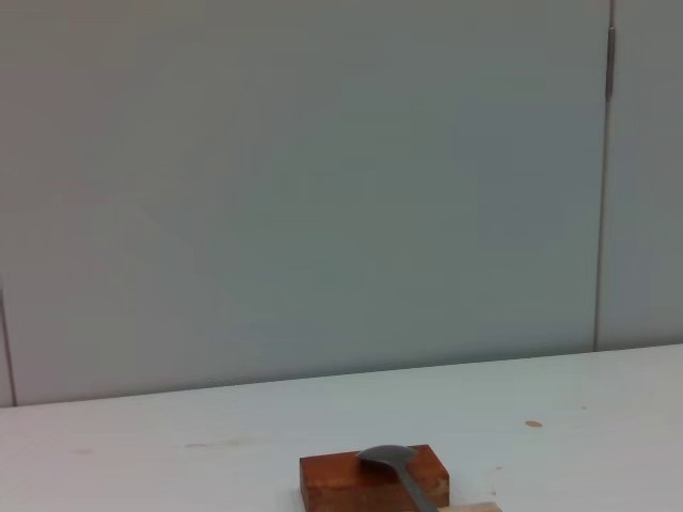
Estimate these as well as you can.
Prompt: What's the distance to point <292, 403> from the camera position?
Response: 40.0 cm.

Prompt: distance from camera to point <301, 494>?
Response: 29.5 cm.

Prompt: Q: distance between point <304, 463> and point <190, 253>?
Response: 17.2 cm.

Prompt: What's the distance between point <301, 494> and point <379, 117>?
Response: 23.1 cm.

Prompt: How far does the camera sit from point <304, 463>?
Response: 28.6 cm.

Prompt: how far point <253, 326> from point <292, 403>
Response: 5.9 cm.

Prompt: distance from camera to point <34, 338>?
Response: 40.3 cm.

